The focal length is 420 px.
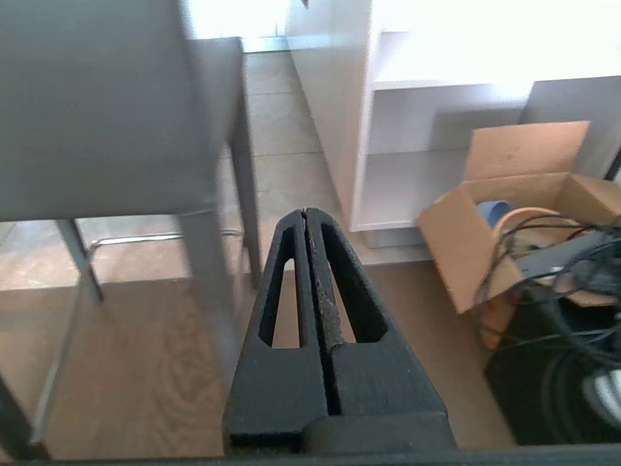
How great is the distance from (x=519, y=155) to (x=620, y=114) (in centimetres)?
22.7

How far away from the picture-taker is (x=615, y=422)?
497mm

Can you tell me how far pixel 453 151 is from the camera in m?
1.271

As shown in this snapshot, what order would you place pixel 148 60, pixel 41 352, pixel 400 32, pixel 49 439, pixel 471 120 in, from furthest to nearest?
pixel 471 120
pixel 400 32
pixel 41 352
pixel 49 439
pixel 148 60

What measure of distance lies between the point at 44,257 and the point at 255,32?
5.901 feet

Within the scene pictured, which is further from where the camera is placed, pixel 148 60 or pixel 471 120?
pixel 471 120

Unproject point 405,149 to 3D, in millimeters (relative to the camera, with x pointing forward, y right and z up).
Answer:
(1272, 277, 245)

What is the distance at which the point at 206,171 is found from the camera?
338 millimetres

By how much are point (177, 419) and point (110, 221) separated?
685 mm

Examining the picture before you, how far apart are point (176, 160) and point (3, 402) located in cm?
47.4

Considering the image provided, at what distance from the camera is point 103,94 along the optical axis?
0.285 metres

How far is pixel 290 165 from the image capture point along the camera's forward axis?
4.714 ft

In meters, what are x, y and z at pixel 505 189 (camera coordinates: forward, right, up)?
(0.981, 0.435, 0.096)

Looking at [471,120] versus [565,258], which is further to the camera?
[471,120]

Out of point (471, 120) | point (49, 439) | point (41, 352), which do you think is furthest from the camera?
point (471, 120)

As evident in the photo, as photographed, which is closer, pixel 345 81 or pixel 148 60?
pixel 148 60

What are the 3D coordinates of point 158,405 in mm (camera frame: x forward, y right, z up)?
(766, -290, -328)

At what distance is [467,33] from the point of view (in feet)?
3.344

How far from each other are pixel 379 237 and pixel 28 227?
1.015 meters

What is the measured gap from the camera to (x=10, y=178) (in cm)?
31.6

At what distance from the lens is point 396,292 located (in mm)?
1002

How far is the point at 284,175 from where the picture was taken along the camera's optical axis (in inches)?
54.83

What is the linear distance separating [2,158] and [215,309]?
0.237 metres
